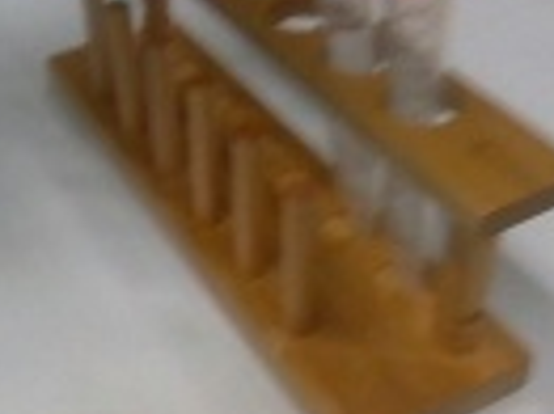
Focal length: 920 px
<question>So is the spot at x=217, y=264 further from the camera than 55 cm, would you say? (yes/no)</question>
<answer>No.</answer>
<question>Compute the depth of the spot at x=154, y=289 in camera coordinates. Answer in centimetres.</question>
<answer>32.4</answer>
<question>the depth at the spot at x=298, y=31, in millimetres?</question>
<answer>291</answer>
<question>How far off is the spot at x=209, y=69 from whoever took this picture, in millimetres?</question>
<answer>408</answer>
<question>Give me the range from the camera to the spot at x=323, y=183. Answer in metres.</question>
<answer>0.345</answer>
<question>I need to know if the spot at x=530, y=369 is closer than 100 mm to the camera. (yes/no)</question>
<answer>No.</answer>
